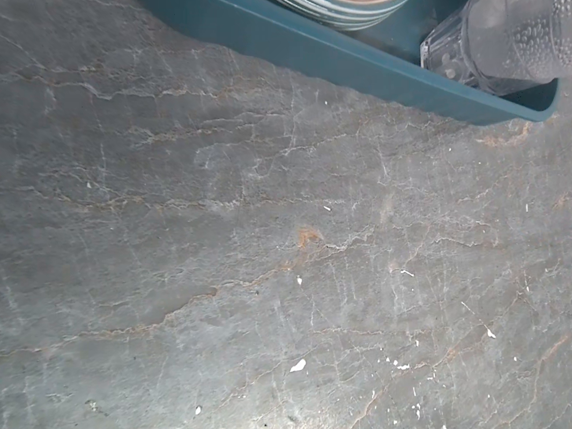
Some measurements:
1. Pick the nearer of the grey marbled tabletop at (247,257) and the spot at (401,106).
The grey marbled tabletop at (247,257)
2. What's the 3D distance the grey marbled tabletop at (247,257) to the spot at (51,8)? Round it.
15 cm
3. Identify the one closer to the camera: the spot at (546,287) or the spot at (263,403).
The spot at (263,403)
